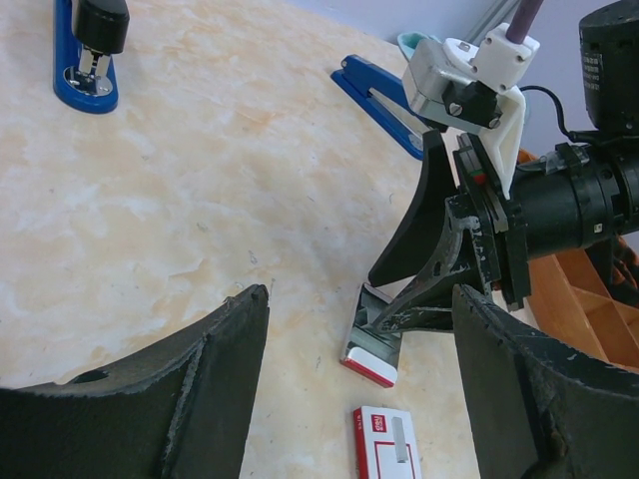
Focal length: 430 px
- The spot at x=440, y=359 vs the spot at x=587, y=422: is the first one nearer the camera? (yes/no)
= no
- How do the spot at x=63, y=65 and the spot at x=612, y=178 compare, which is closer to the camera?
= spot at x=612, y=178
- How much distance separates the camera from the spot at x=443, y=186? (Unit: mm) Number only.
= 266
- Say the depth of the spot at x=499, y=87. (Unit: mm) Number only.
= 178
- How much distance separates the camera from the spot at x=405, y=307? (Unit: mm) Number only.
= 268
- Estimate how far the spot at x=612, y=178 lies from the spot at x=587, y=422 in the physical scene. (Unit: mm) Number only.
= 200
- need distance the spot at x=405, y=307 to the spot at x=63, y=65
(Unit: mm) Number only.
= 272
